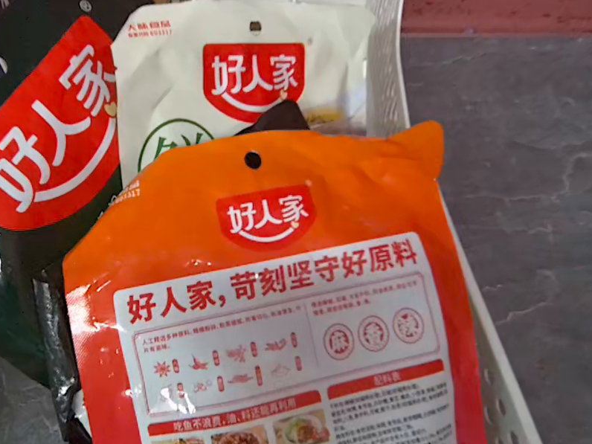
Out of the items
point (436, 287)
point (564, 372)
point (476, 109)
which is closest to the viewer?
point (436, 287)

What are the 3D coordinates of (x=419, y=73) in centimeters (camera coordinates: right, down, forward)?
(11.3, -13.6, 52.1)

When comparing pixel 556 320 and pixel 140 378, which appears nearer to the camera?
pixel 140 378

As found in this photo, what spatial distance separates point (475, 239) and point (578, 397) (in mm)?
117

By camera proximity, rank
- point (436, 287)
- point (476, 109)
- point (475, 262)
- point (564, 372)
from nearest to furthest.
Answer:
point (436, 287)
point (564, 372)
point (475, 262)
point (476, 109)

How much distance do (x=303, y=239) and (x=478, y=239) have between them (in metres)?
0.227

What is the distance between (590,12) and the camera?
0.571m

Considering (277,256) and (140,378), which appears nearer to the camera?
(140,378)

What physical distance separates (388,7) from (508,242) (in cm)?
19.4

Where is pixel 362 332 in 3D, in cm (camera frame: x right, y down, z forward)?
(2.9, 4.9, 25.2)

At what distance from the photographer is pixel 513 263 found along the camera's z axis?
421 mm

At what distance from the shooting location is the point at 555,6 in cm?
56.3

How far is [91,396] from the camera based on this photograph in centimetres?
21.3

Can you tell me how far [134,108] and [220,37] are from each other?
0.063 metres

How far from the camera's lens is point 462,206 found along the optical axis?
44.5 centimetres

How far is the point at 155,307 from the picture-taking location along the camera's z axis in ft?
0.722

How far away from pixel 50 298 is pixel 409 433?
0.176 metres

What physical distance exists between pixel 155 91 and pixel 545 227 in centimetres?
32.8

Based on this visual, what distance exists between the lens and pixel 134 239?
223mm

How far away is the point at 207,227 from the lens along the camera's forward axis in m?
0.234

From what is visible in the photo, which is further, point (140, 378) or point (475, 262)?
point (475, 262)

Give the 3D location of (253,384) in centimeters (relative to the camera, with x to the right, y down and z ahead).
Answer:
(-2.1, 6.8, 22.7)

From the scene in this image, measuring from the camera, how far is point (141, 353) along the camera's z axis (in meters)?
0.217
